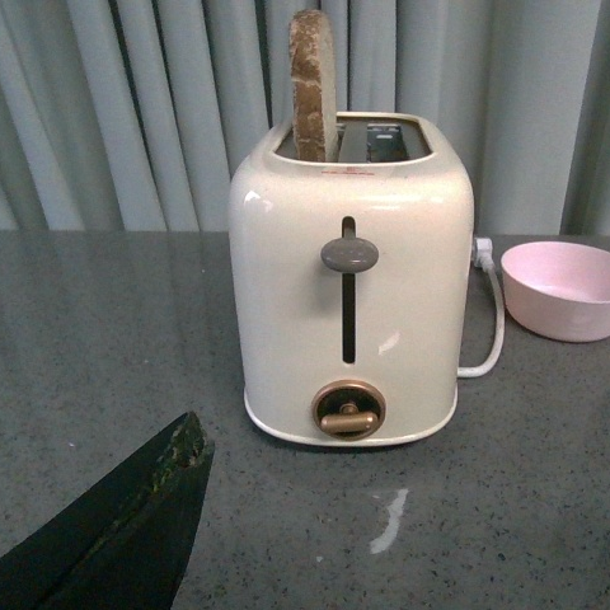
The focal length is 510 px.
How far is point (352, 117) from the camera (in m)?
0.393
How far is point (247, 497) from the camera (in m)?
0.272
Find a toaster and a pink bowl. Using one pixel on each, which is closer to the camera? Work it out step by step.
Toaster: pixel (350, 248), depth ≈ 21.0 cm
Pink bowl: pixel (589, 286), depth ≈ 46.8 cm
Comparison: 21.0 < 46.8
Closer: toaster
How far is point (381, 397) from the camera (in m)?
0.267
